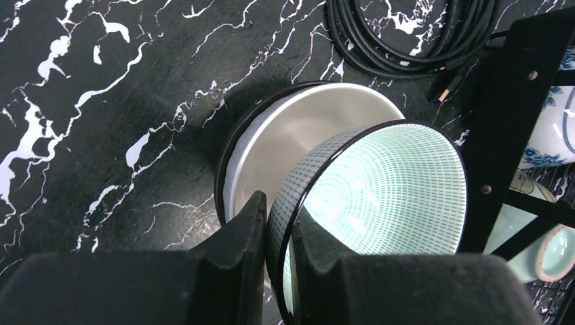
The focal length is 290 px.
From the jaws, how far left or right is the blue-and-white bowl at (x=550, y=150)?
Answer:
right: 23.0 cm
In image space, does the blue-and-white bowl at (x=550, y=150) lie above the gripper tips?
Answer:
yes
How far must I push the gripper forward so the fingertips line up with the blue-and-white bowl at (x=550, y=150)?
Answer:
8.5 cm
